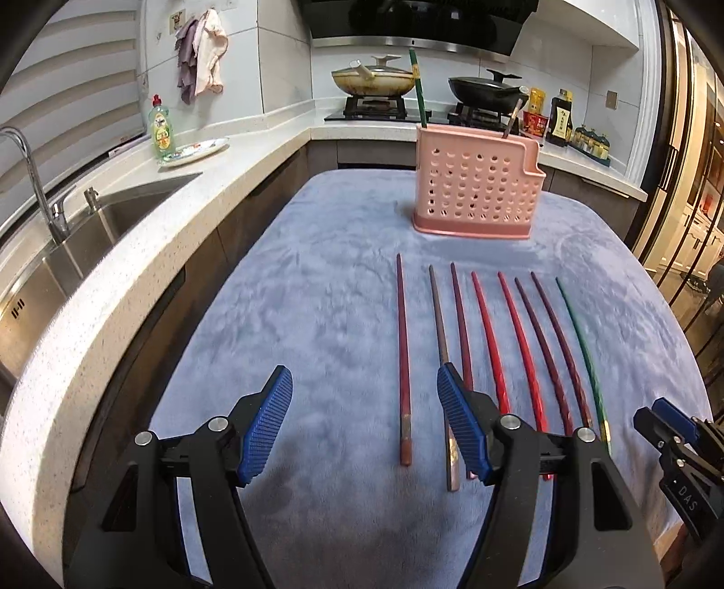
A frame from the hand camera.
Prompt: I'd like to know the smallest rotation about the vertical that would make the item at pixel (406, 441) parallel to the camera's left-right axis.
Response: 87 deg.

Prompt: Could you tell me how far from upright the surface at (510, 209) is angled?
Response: 0 deg.

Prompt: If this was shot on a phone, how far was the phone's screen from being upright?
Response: 44 deg.

